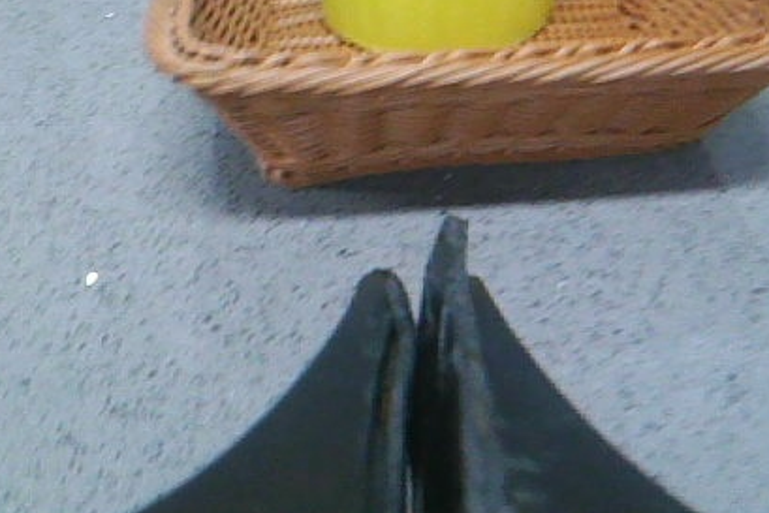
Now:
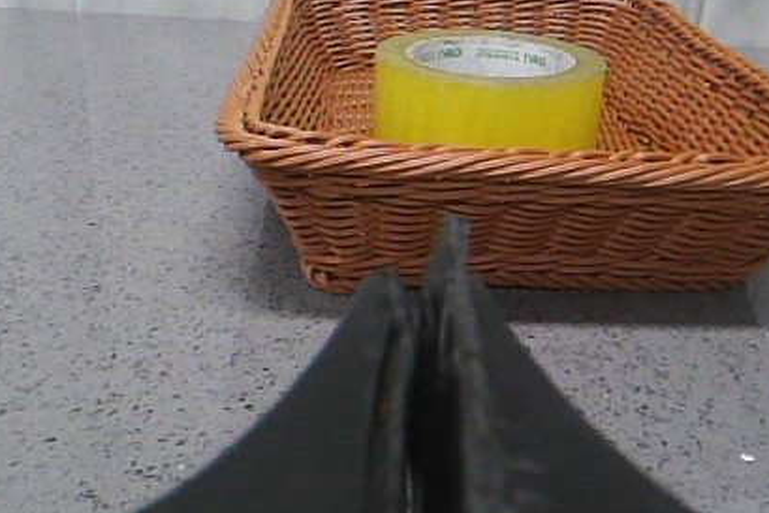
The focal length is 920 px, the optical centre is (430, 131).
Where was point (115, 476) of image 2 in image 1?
[91, 417]
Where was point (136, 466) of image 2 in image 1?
[110, 404]
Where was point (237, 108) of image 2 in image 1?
[166, 15]
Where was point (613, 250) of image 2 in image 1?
[568, 128]
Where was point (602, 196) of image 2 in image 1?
[551, 92]
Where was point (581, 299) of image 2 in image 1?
[539, 172]
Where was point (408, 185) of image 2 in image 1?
[354, 97]
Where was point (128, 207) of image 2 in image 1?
[75, 98]
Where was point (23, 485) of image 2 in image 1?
[5, 437]
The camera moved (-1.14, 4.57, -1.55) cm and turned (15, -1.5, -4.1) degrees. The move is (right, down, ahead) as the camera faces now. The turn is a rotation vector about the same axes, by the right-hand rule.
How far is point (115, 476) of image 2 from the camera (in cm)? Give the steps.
In image 1: (91, 417)
Lens distortion: small
Without the rotation = (91, 417) rotated by (-15, 1.5, 4.1) degrees = (47, 678)
Shift in y = 678 − 476 = 202 px
Pixels from centre = 678 − 131 = 547 px
Depth = (focal length × move down − pixels from centre × move ahead) ÷ shift = (920 × 4.57 − 547 × (-1.55)) ÷ 202 = (4204.4 − (-847.85)) ÷ 202 = 5052.25 ÷ 202 = 25.0 cm
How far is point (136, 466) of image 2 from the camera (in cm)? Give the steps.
In image 1: (110, 404)
Lens distortion: small
Without the rotation = (110, 404) rotated by (-15, 1.5, 4.1) degrees = (70, 664)
Shift in y = 664 − 466 = 198 px
Pixels from centre = 664 − 131 = 533 px
Depth = (focal length × move down − pixels from centre × move ahead) ÷ shift = (920 × 4.57 − 533 × (-1.55)) ÷ 198 = (4204.4 − (-826.15)) ÷ 198 = 5030.55 ÷ 198 = 25.4 cm
